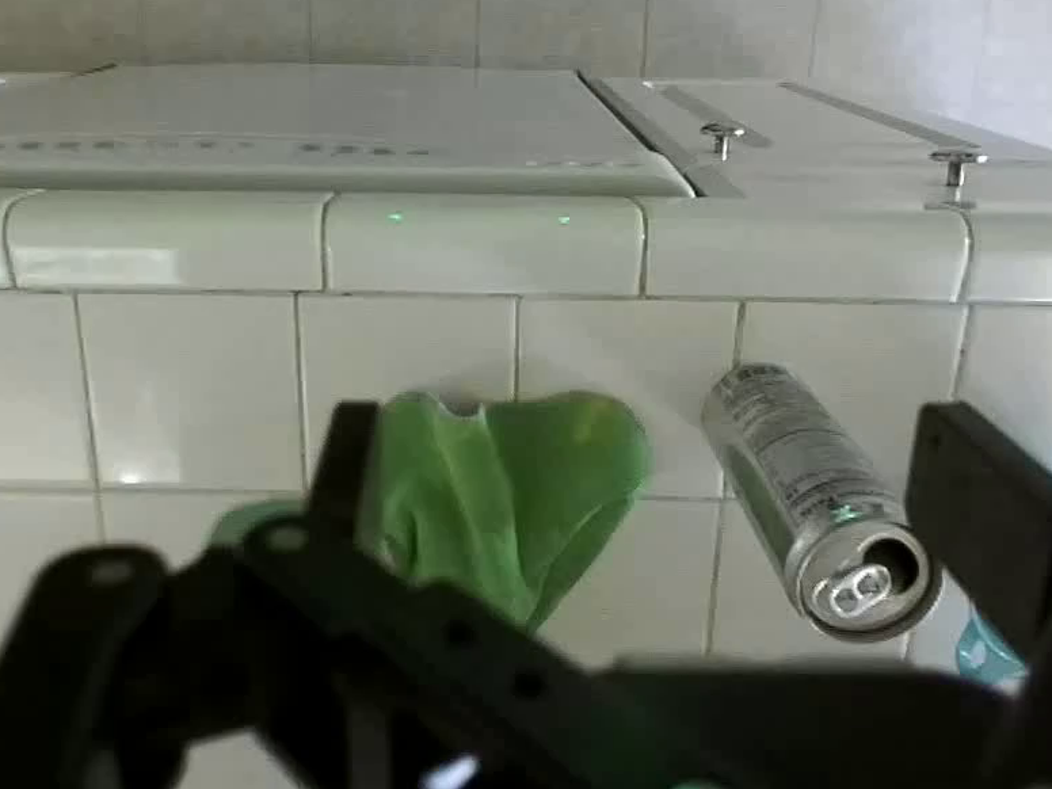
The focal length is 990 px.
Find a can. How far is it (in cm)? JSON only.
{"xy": [856, 568], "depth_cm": 36.2}
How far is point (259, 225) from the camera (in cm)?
48.4
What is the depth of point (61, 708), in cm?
8.8
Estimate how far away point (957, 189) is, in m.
0.55
